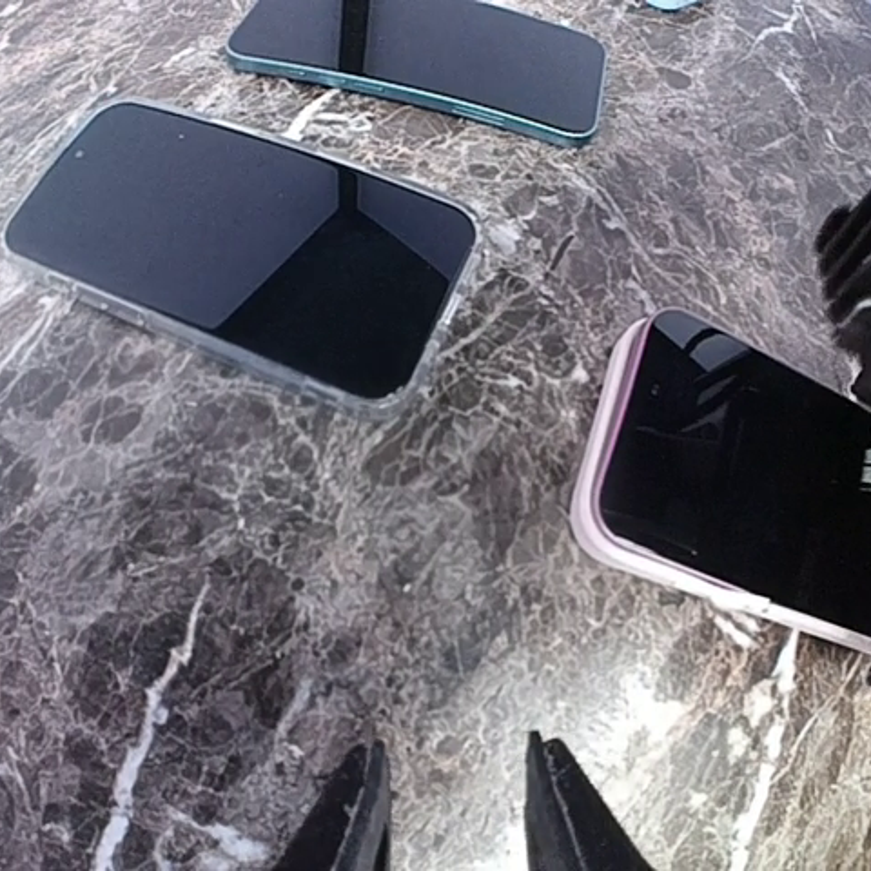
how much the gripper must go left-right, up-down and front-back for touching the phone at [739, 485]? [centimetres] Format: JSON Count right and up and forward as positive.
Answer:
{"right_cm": 8, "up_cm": 1, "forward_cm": 8}
